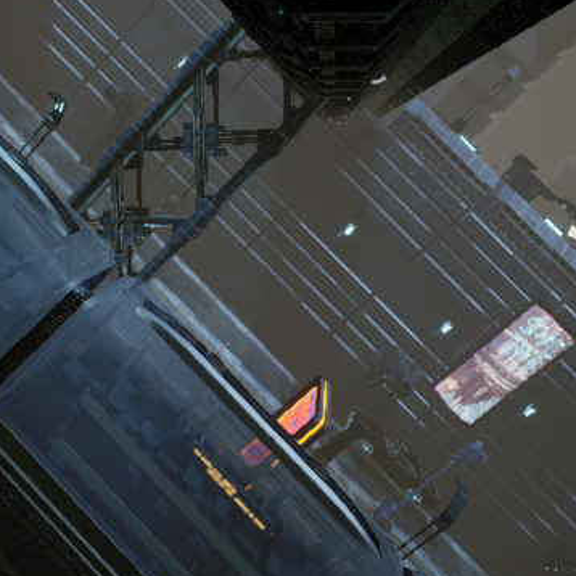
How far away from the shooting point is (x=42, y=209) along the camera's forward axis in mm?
9298

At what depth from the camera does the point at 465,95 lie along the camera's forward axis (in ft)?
118

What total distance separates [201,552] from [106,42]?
22.5 metres

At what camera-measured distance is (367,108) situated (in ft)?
81.7

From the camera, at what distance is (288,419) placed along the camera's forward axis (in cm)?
1592

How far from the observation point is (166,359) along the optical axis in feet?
63.2

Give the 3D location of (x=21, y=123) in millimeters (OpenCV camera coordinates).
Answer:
(-12843, -7931, 22822)

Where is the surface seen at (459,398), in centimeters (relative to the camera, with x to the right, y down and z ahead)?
(816, 501, 2712)

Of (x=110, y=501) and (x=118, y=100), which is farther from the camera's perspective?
(x=118, y=100)

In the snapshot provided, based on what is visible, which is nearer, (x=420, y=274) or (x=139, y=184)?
(x=139, y=184)

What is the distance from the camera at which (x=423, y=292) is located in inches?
1026

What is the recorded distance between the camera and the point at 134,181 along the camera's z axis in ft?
84.5

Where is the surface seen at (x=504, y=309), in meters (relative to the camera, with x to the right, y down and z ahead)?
(10.06, 0.74, 25.73)

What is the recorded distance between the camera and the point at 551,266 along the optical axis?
2801 cm

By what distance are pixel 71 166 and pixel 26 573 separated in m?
18.5

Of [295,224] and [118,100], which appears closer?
[118,100]

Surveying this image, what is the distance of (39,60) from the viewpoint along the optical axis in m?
24.4

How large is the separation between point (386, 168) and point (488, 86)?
56.2ft

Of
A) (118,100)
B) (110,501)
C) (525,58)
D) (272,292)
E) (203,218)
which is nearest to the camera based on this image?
(110,501)

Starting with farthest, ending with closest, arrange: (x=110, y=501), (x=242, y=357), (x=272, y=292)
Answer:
(x=272, y=292), (x=242, y=357), (x=110, y=501)

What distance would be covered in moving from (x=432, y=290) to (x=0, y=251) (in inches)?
798

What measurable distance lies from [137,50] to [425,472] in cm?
2577

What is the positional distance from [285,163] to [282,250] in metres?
4.34
